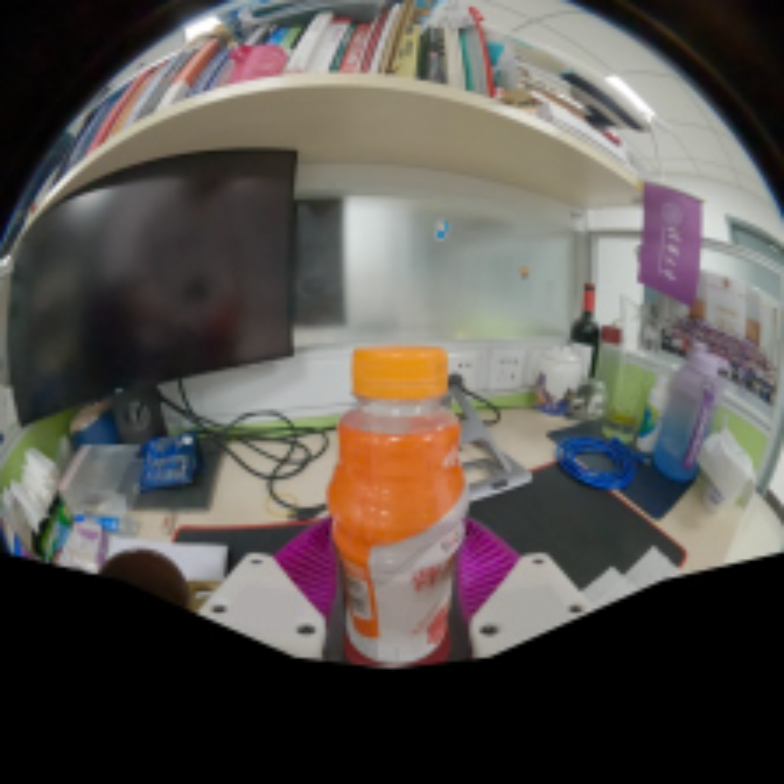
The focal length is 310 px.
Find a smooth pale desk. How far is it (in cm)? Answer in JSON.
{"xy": [250, 498], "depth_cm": 35.5}
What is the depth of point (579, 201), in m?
0.465
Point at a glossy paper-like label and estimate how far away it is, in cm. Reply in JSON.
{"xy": [397, 554], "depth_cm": 9.1}
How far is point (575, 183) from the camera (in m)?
0.375
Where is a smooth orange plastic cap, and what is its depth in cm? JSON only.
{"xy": [400, 369], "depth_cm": 9.0}
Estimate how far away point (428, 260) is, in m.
0.517
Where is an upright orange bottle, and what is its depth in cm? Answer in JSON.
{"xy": [397, 509], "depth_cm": 9.1}
